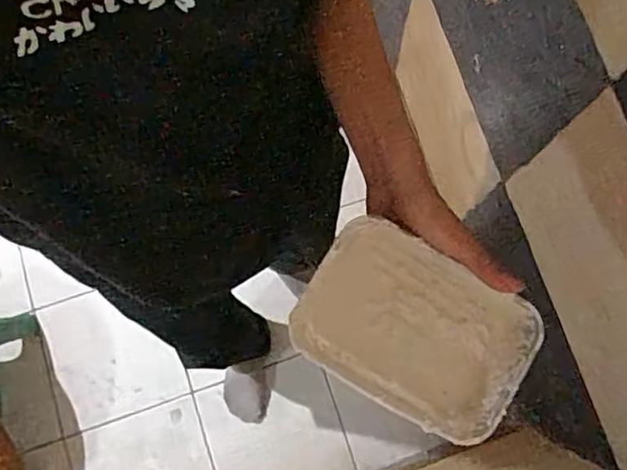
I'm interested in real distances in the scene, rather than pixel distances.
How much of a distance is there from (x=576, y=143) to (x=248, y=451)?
1.011m

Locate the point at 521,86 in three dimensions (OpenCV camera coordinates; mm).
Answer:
(264, -188, 752)

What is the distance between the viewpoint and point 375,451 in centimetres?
132.6

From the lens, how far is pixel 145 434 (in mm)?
1380

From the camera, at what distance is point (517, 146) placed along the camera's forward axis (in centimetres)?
82.9

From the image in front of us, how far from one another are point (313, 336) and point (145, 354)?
1.060m

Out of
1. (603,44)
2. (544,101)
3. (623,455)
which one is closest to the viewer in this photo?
(603,44)

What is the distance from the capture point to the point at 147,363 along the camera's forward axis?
1442 millimetres

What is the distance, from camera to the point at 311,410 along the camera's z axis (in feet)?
4.552

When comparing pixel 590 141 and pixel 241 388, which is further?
pixel 241 388

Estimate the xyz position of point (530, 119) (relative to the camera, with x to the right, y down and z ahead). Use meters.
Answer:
(0.280, -0.149, 0.765)

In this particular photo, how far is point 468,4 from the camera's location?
0.821m

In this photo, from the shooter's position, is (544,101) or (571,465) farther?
(571,465)

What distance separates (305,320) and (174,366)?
104.0cm

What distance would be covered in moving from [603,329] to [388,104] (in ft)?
1.516

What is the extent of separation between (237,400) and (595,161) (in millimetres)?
968

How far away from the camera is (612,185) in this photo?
24.85 inches

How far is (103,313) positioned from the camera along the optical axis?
1.482 metres

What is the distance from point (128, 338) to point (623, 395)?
1077 millimetres

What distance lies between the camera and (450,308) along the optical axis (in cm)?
50.4

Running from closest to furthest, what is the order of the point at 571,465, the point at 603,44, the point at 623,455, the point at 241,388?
the point at 603,44
the point at 623,455
the point at 571,465
the point at 241,388

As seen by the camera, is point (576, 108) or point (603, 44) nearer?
point (603, 44)

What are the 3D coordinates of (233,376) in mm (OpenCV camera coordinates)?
(-175, 311, 1377)
